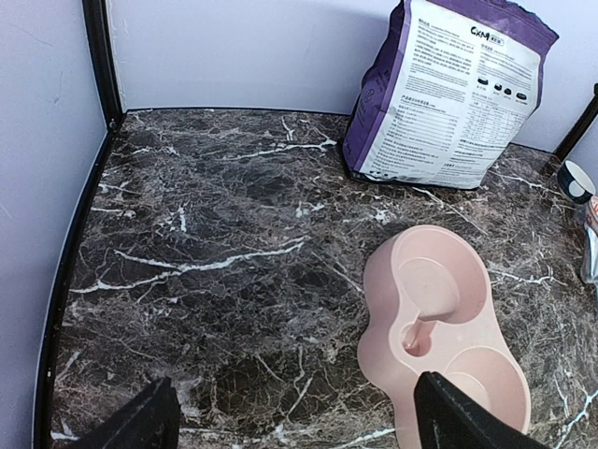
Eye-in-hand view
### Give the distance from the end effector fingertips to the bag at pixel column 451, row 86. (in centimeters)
Roughly 38.8 cm.

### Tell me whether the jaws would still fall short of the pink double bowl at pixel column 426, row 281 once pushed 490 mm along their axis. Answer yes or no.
no

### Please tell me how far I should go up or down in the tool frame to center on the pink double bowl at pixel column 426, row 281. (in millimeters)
Go 124 mm down.

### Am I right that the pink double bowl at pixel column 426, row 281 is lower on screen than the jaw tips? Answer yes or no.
No.

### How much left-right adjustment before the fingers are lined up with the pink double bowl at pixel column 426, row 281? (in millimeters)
163 mm to the right, roughly.

